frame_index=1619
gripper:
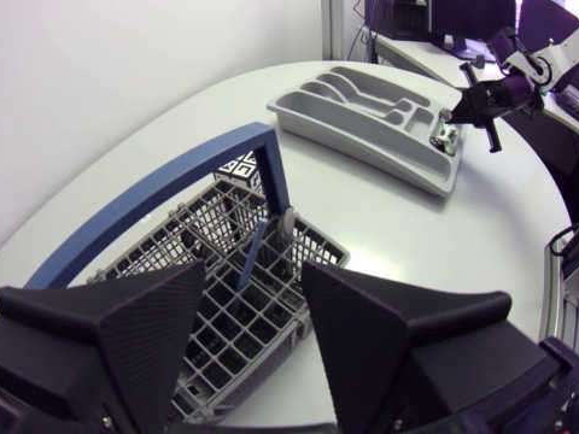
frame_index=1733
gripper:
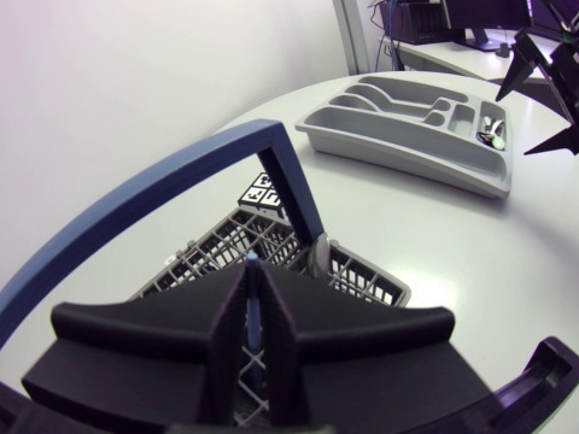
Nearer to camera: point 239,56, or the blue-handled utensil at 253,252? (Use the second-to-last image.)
The blue-handled utensil at 253,252
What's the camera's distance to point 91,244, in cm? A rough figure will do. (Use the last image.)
Roughly 7 centimetres
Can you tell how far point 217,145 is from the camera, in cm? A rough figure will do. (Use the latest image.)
Roughly 9 centimetres
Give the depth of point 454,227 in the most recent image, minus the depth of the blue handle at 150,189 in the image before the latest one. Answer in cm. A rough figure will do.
18 centimetres
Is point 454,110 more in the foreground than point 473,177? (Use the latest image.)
No
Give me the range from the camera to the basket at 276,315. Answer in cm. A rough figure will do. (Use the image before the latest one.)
Roughly 18 centimetres
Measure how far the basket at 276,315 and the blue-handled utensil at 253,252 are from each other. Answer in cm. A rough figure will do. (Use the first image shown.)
Roughly 5 centimetres
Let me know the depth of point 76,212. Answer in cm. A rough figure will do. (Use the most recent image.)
Roughly 45 centimetres
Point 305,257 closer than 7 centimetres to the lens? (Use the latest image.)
No
